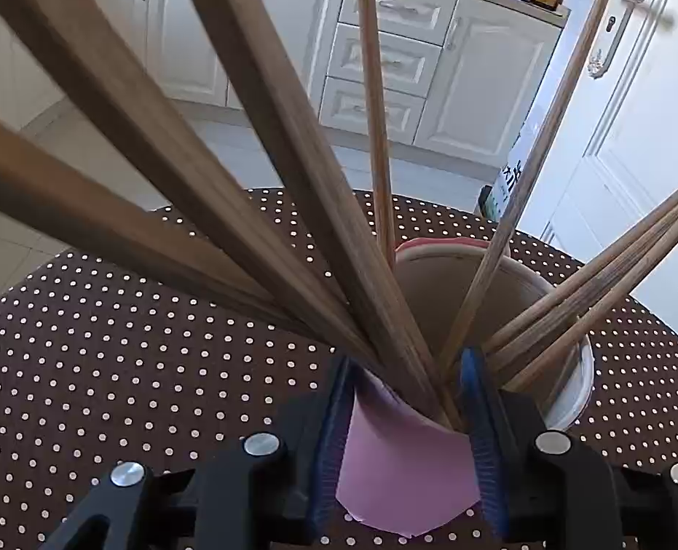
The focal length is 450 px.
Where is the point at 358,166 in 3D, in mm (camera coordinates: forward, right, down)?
(1679, 70, -409)

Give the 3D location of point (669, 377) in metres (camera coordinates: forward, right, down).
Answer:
(0.264, 0.242, 0.082)

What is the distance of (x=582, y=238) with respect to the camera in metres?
0.644

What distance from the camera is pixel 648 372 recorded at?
0.874 feet

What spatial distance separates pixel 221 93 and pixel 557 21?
4.424ft

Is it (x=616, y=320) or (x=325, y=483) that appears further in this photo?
(x=616, y=320)

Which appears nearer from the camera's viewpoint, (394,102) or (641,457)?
(641,457)

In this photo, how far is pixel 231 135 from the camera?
1.709 meters

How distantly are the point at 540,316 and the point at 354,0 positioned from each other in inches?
63.27

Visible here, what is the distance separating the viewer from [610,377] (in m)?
0.259

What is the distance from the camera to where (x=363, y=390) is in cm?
11.7

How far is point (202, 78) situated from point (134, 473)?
1889mm

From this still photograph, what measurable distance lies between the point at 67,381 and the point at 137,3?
1823 mm

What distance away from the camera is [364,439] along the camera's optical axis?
132mm

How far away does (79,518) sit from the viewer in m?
0.058

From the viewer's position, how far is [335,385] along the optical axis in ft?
0.335

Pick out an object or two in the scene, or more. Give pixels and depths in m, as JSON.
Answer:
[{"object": "brown polka-dot table", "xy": [113, 381], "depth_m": 0.210}, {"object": "pink cup", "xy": [405, 483], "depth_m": 0.134}]

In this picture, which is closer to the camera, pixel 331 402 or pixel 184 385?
pixel 331 402
